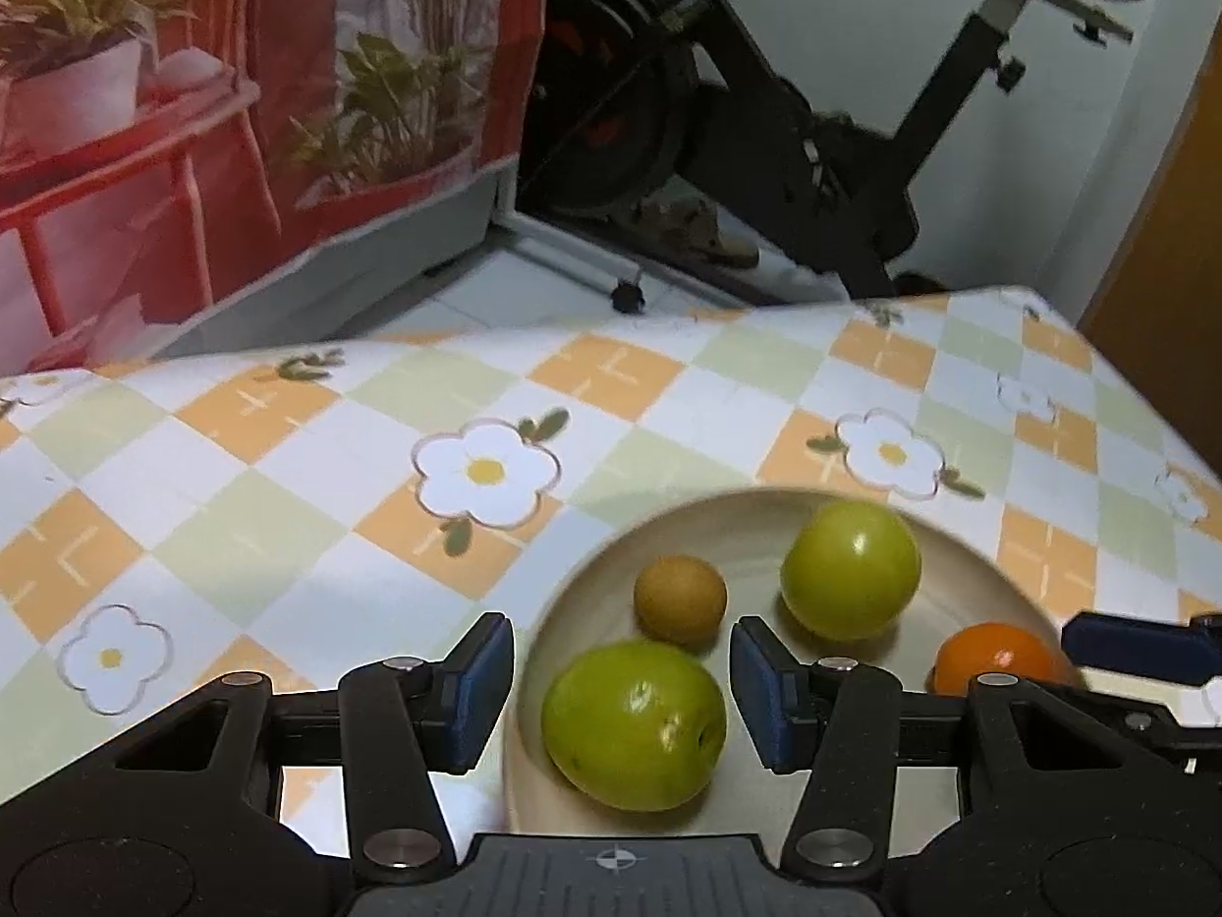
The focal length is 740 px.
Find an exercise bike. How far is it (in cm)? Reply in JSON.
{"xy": [624, 115], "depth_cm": 112.5}
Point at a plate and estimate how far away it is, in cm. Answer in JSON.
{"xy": [744, 532], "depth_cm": 25.5}
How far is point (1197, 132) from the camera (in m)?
0.49
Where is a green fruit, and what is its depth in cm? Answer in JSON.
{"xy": [635, 714], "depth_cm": 17.5}
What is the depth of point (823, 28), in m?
1.12
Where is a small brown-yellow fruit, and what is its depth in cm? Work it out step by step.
Location: (679, 594)
Endpoints: (635, 588), (724, 609)
Size in the image = sqrt((724 - 635)^2 + (609 - 588)^2) = 91 px
Real size: about 2.8 cm
Depth = focal length * real size / size in the image = 740 * 2.8 / 91 = 22.8 cm
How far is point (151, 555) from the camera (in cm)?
22.8
